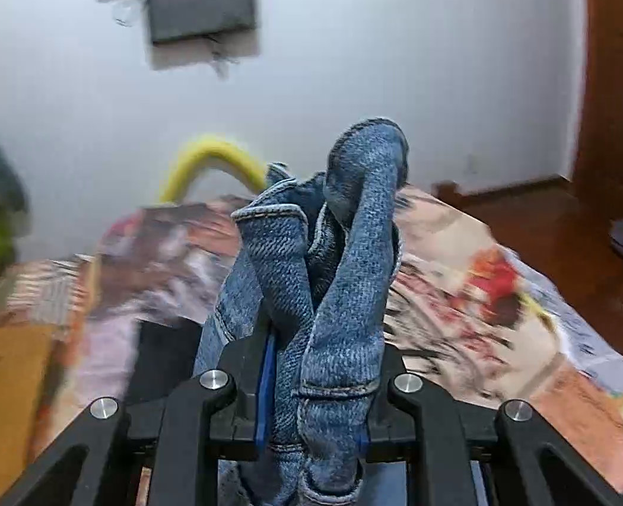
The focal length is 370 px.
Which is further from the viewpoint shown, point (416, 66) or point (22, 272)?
point (416, 66)

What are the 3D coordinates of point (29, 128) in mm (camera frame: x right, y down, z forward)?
(-1141, -470, 1078)

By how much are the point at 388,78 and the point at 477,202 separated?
2.935ft

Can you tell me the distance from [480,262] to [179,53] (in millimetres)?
1215

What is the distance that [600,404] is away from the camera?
34.1 cm

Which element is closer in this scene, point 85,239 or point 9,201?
point 9,201

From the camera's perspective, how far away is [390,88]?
1.42m

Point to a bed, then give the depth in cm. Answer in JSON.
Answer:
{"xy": [519, 313], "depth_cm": 51.7}

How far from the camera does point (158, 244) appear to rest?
0.65 metres

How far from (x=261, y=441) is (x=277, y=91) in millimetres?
1417

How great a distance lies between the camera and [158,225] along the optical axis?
0.69 m

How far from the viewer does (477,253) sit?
59.4 centimetres

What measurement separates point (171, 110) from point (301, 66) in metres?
0.53

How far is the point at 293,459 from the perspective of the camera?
0.09 meters

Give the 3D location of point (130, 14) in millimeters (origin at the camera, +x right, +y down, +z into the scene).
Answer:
(-669, -852, 998)

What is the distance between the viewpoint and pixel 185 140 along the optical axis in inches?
51.88

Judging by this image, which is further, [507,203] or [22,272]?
[507,203]

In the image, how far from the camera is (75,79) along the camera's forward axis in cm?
105.5
